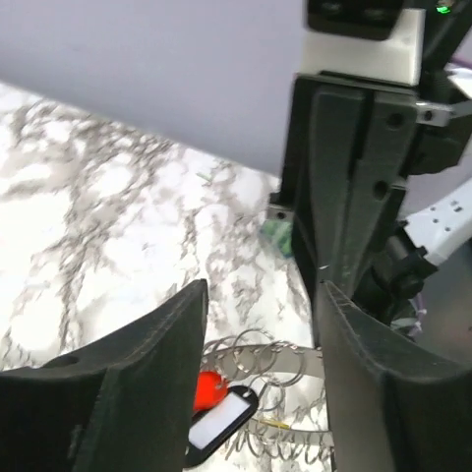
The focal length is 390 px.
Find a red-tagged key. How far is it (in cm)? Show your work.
Position in the image: (210, 393)
Edge pixels: (208, 409), (215, 372)
Size in pixels = sqrt((215 - 208)^2 + (409 - 372)^2) = 38 px
Actual size ≈ 1.8 cm
Distance from the camera = focal length * actual size / size in pixels = 390 * 1.8 / 38 = 18.5 cm
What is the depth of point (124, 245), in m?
0.498
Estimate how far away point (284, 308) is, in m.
0.538
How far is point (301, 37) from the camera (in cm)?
60.6
